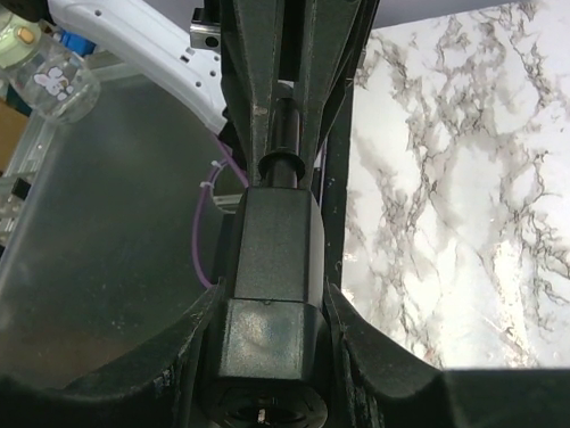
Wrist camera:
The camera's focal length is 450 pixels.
(1) I'd like the distance from the camera to the spot at pixel (263, 60).
Solution: Around 150 millimetres.
(2) what is distance of the spot at pixel (438, 295) to the camera
Solution: Around 446 millimetres.
(3) distance camera the spot at pixel (266, 138)
Solution: Around 145 millimetres.
(4) Determine whether the spot at pixel (520, 67) is positioned at a distance of less than 810 millimetres from the camera. (yes/no)
Solution: Yes.
(5) Which has the lower depth value, the spot at pixel (250, 35) or the spot at pixel (378, 142)?
Solution: The spot at pixel (250, 35).
(6) 300 millimetres — is the spot at pixel (407, 196) closer than that to the camera? (yes/no)
Solution: No.
(7) In the actual world, the spot at pixel (263, 60) is how far from the spot at pixel (520, 67)?
Solution: Around 509 millimetres.
